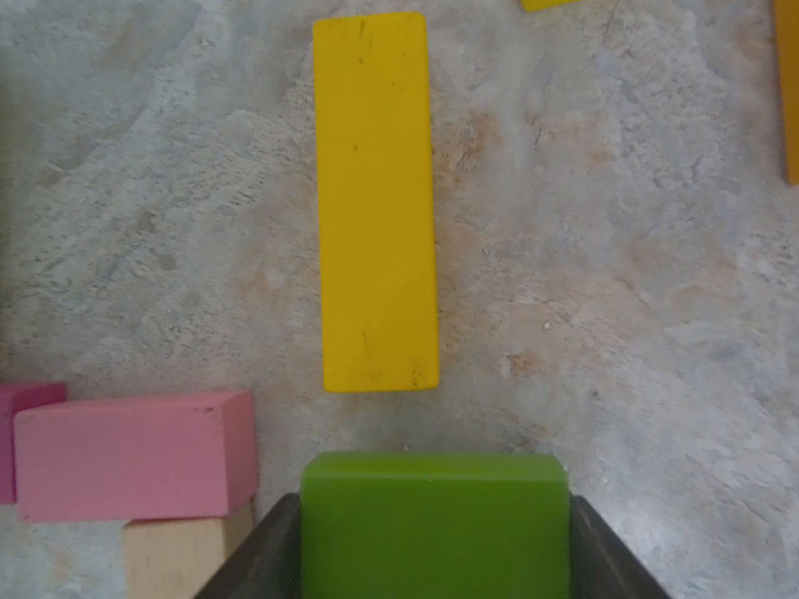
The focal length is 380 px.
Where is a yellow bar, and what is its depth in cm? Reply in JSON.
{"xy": [376, 199], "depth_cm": 9.6}
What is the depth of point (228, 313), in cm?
10.7
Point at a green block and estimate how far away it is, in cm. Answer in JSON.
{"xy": [434, 532], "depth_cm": 8.2}
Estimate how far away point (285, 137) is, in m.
0.11
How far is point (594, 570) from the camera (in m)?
0.07
